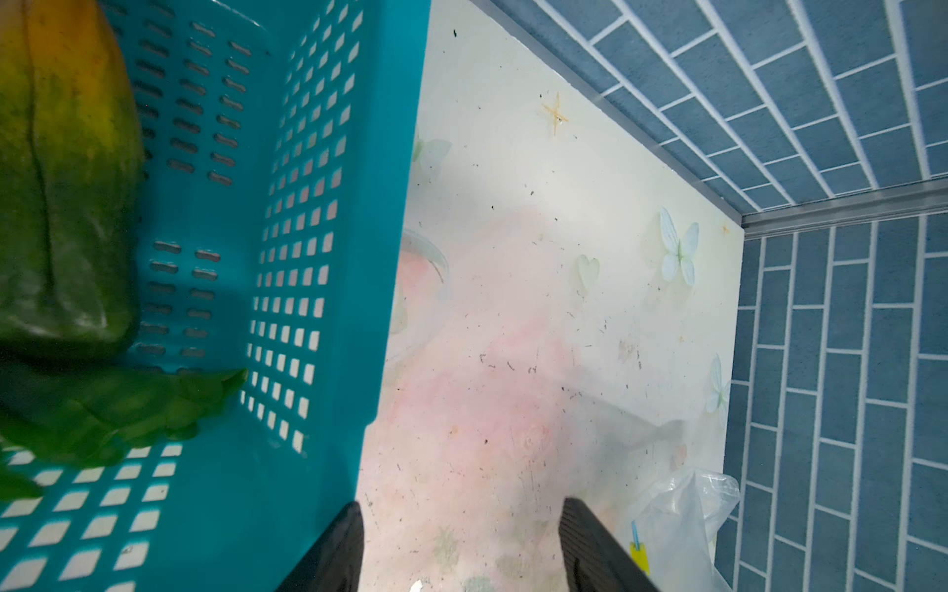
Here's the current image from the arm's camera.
- sideways + vertical offset from gripper axis to the basket at (x=278, y=140)
- 9.4 cm left / 9.0 cm up.
- Tell me the distance between the camera and the basket at (x=278, y=140).
- 17.4 cm.
